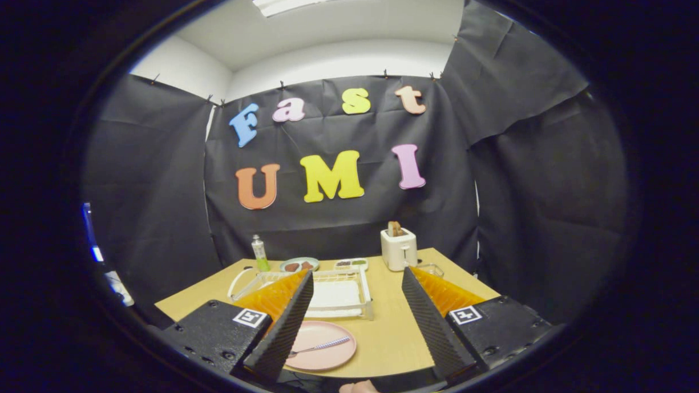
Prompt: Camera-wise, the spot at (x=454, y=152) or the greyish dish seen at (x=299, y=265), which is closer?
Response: The greyish dish seen at (x=299, y=265)

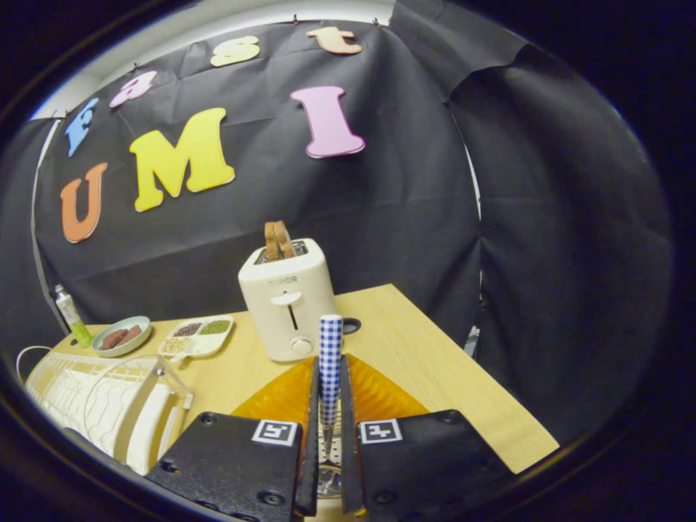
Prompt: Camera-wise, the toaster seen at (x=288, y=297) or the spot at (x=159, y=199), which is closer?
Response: The toaster seen at (x=288, y=297)

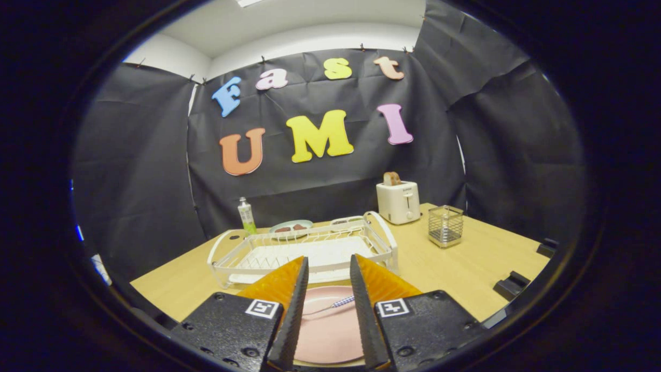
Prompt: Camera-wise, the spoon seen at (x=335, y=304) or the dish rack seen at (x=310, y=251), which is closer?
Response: The spoon

